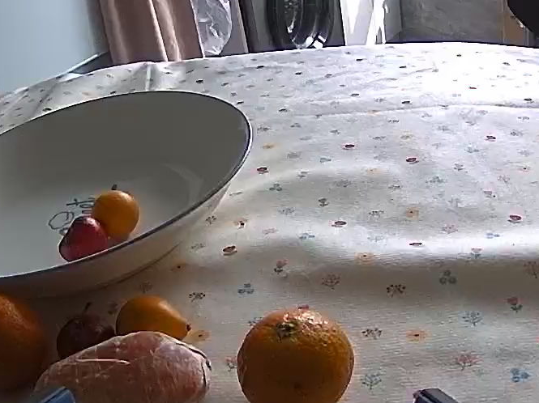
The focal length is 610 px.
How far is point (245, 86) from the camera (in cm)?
48.9
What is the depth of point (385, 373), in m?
0.215
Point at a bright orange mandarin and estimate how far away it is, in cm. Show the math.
Location: (296, 363)
Endpoints: (243, 340), (344, 391)
Size in pixels = √((344 − 243)² + (391 − 340)²) = 113 px
True size ≈ 3.8 cm
Depth = focal length × true size / size in pixels = 610 × 3.8 / 113 = 20.5 cm
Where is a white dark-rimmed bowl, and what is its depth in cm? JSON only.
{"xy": [193, 120], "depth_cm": 36.6}
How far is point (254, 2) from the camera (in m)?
1.676
